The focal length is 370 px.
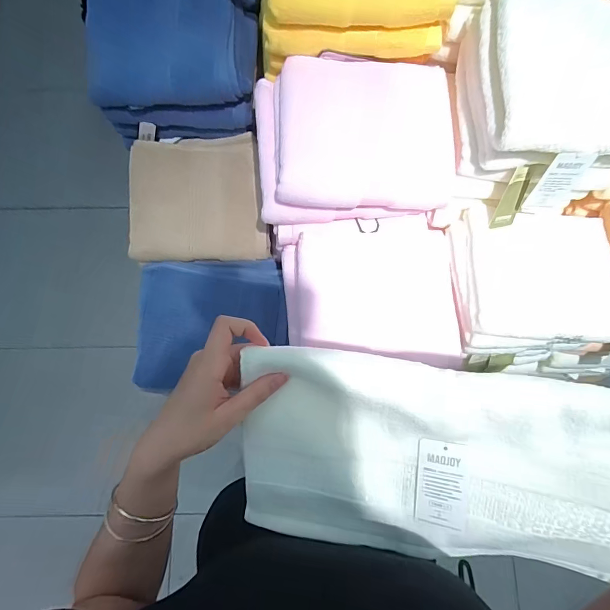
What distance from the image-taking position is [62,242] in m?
1.951

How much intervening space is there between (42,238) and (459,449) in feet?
7.179

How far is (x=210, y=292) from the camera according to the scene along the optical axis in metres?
0.520

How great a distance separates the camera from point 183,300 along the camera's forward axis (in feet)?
1.680

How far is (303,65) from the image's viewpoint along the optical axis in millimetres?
424

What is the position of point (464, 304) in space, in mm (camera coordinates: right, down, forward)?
(197, -1, 461)

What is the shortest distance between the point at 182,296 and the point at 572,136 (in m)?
0.477

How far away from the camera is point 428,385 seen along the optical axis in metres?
0.284

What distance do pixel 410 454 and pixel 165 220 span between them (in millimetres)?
433

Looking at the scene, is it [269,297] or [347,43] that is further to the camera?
[269,297]

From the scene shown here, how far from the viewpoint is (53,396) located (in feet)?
6.583

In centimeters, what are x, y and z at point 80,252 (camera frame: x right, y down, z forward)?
(-121.6, -28.4, 202.2)

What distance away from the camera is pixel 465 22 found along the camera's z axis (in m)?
0.418

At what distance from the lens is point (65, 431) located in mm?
2086

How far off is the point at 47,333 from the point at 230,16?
6.503ft

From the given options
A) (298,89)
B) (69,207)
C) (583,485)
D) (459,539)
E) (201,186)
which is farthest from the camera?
(69,207)

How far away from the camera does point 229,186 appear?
1.729 ft

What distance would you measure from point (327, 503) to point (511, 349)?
30.3 cm

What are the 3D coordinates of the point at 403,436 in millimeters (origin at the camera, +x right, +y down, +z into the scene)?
(83, 110, 312)

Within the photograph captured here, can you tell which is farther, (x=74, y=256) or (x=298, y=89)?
(x=74, y=256)

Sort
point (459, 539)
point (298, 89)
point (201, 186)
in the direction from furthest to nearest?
point (201, 186) → point (298, 89) → point (459, 539)

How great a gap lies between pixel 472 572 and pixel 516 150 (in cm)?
53.0

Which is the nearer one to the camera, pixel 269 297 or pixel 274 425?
pixel 274 425
